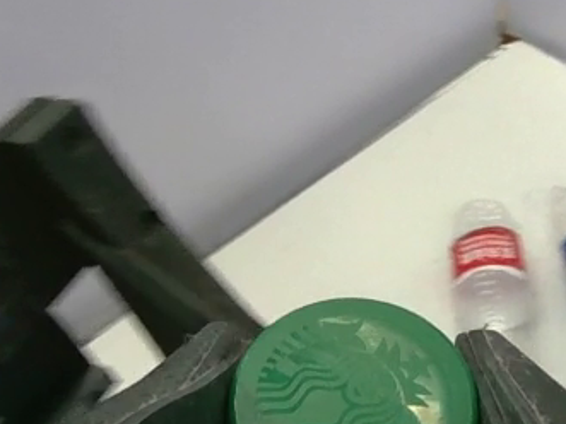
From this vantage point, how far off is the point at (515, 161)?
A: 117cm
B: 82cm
B
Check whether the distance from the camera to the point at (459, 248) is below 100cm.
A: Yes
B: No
A
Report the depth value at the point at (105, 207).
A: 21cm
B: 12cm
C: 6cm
A
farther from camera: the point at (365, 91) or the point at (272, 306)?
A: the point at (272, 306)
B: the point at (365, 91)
B
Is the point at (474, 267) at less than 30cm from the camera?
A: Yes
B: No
B
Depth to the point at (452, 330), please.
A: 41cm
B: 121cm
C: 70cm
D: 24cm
C
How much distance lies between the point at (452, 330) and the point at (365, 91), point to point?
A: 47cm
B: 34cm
B
